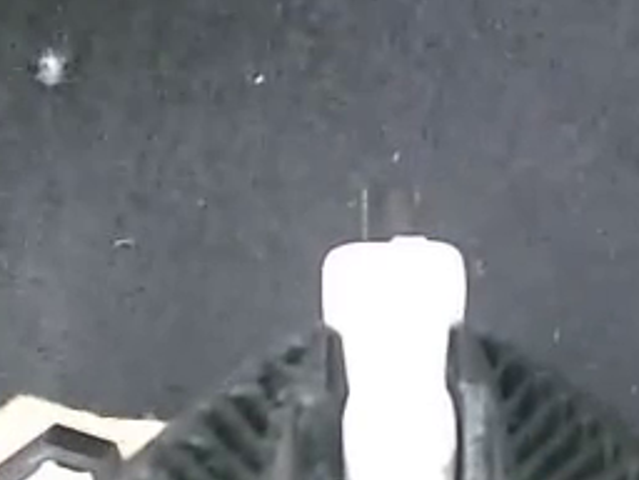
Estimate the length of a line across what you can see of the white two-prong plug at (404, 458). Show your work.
Physical size ≈ 1.2 cm
Endpoints: (343, 458), (455, 458)
Size in pixels = 455 - 343 = 112 px
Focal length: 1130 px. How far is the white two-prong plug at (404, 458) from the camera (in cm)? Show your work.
Depth = focal length · physical size / size in pixels = 1130 · 1.2 / 112 = 12.1 cm
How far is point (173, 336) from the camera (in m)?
0.213
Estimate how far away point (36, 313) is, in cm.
21.2
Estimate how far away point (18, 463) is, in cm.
22.8
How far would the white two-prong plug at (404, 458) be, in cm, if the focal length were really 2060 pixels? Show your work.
Depth = focal length · physical size / size in pixels = 2060 · 1.2 / 112 = 22.1 cm
